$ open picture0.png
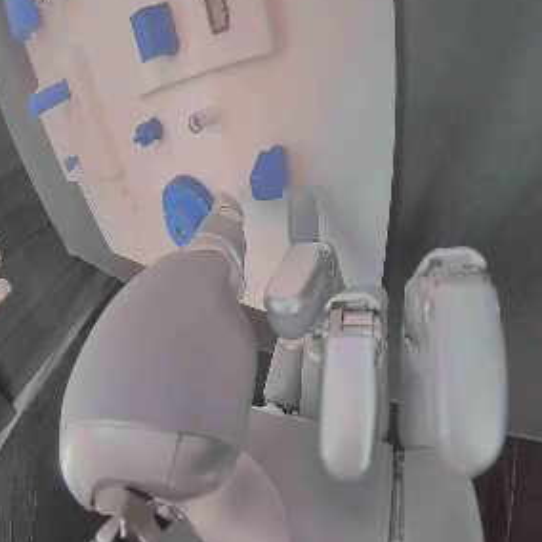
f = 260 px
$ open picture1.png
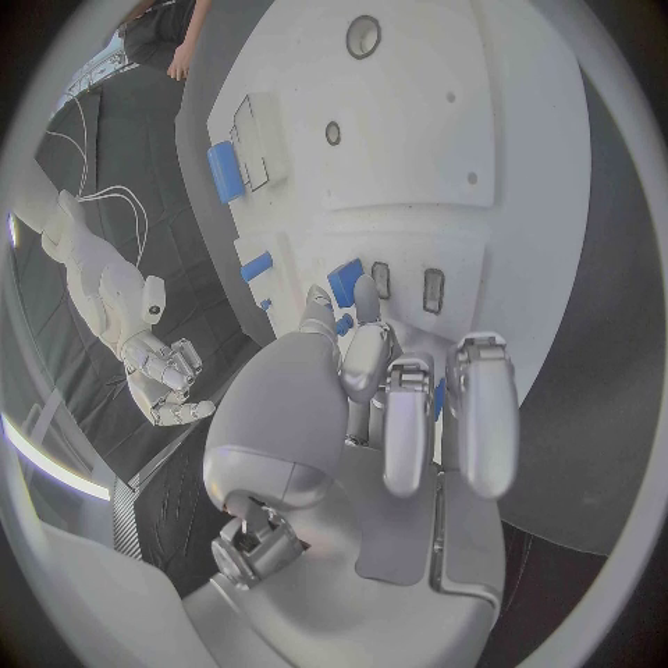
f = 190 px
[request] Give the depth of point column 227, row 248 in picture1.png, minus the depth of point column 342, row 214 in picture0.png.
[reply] 22 cm.
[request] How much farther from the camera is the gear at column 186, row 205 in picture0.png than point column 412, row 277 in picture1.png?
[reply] 8 cm.
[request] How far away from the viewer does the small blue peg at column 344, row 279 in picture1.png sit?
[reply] 12 cm.
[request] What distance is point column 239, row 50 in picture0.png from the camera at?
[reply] 10 cm.
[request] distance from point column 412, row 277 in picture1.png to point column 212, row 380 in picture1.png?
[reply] 138 cm.
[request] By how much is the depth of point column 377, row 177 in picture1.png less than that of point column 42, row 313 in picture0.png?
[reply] 84 cm.
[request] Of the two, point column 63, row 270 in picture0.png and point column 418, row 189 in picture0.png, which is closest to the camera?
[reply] Point column 418, row 189 in picture0.png.
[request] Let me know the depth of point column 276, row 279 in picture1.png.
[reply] 22 cm.
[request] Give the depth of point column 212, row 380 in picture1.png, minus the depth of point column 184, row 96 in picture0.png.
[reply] 98 cm.
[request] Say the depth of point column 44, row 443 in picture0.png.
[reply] 64 cm.
